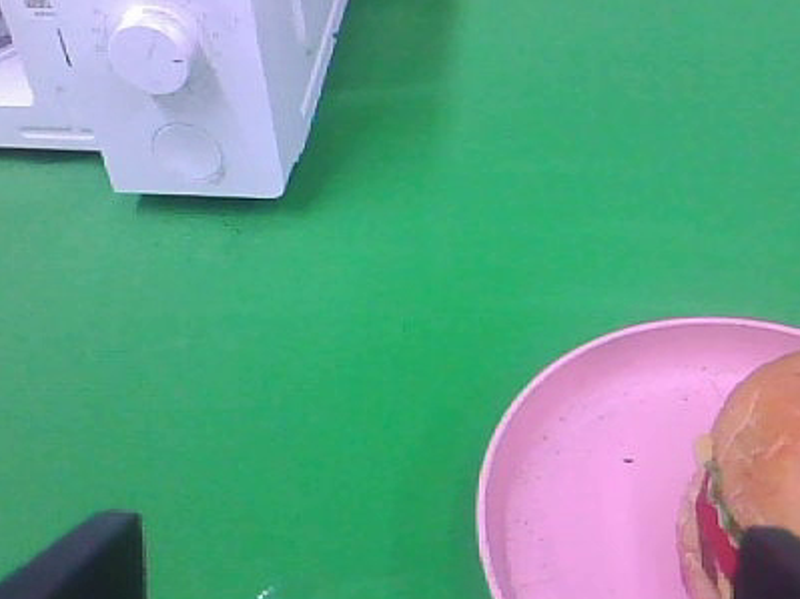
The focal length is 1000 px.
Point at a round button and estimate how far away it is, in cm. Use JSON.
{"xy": [187, 149], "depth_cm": 50.3}
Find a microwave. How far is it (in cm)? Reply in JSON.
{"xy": [147, 25], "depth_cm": 44.1}
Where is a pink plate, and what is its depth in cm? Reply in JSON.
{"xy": [588, 465], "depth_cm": 41.7}
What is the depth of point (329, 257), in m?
0.52
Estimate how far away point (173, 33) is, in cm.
44.5
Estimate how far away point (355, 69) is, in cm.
63.2
